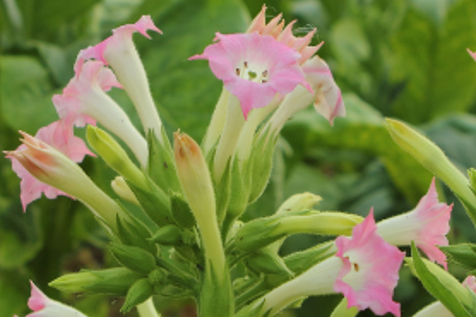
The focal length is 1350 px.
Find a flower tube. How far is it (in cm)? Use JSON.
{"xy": [129, 69], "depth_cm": 42.0}
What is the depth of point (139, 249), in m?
0.380
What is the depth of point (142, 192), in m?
0.382
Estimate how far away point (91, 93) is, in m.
0.414
